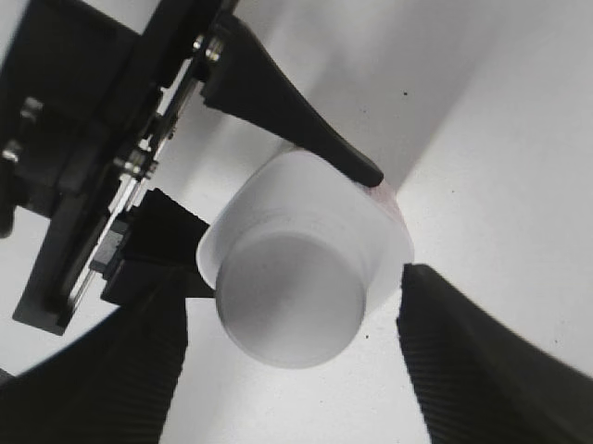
### In this picture, how far from the camera is point (423, 252) in inches? Just the number.
9.2

### How far do you reckon point (200, 17) is from point (533, 208) in inches? Just the number.
6.9

### Distance between point (253, 391) and point (376, 101) please
Use inches. Just the number.
7.3

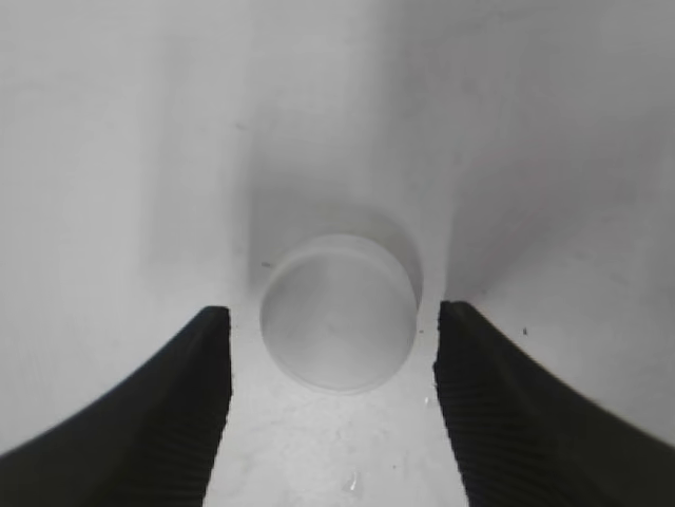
### In this picture, how far from the camera is point (2, 277) in inches? Just the number.
5.5

### How far do you reckon point (42, 285) is from point (87, 263) in inches? Just the number.
0.6

### Distance between point (160, 456) and point (2, 277) please
Use inches. Just the number.
3.6

